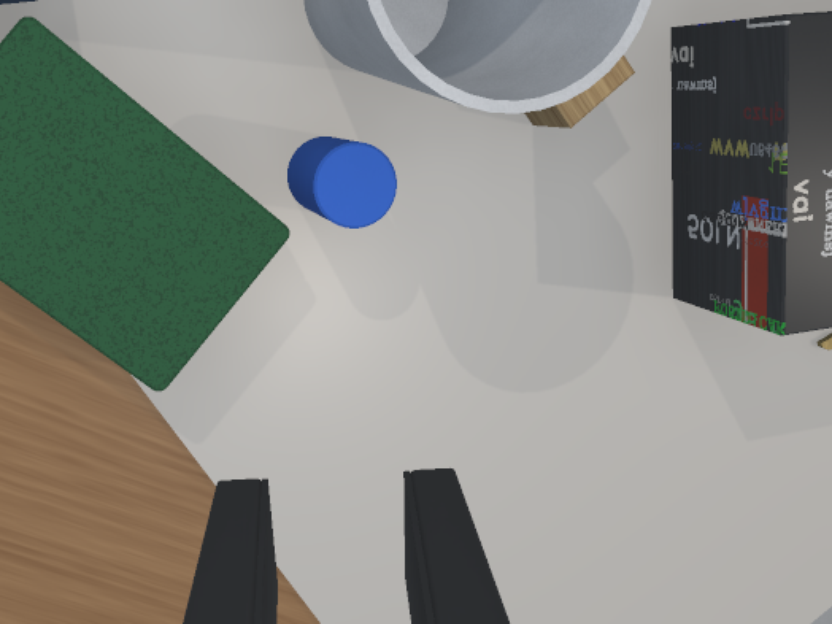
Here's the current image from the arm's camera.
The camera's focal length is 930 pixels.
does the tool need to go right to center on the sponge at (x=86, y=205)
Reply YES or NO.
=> NO
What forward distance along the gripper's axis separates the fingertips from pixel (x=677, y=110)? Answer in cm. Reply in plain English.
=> The forward distance from the fingertips along the approach axis to pixel (x=677, y=110) is 24.3 centimeters.
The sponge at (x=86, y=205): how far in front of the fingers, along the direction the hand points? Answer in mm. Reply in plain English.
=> The fingertips would draw even with the sponge at (x=86, y=205) after a forward move of 168 millimeters.
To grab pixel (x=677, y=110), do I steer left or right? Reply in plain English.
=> Pixel (x=677, y=110) lies to the gripper's right.
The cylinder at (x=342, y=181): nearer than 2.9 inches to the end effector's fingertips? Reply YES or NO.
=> NO
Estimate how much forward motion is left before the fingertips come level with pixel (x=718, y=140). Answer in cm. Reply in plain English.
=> Measured along the approach axis, the fingertips are short of pixel (x=718, y=140) by 21.9 centimeters.
